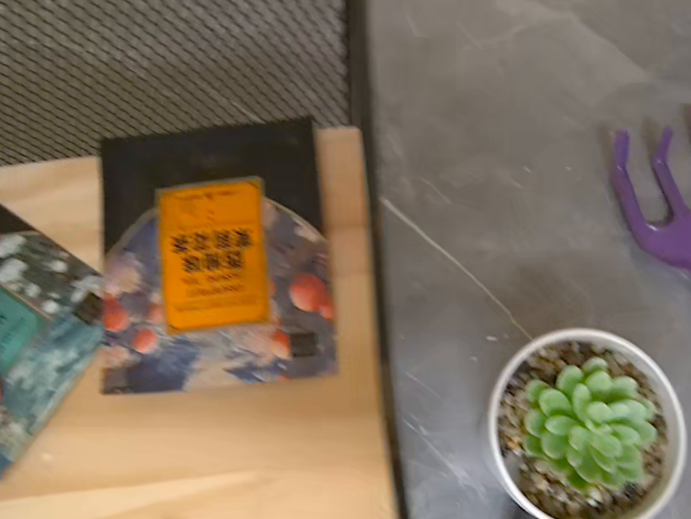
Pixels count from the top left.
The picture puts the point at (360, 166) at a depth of 22 centimeters.
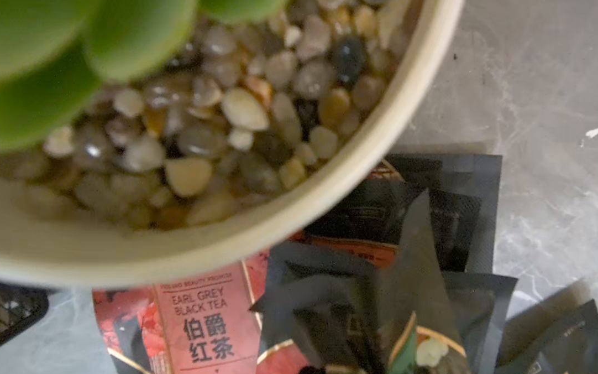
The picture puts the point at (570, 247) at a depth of 13 centimeters.
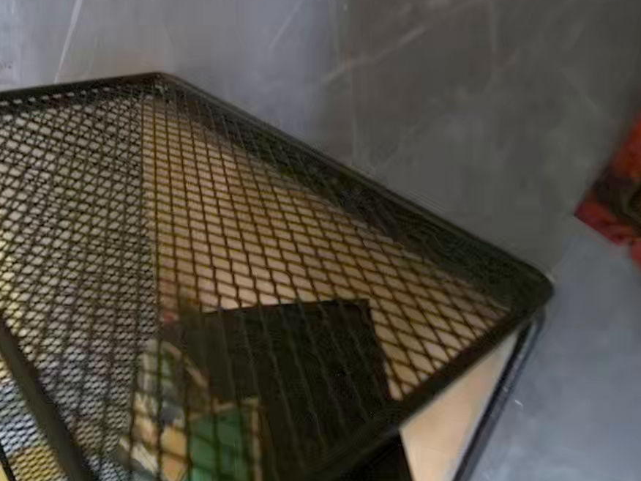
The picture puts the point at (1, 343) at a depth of 7 centimeters.
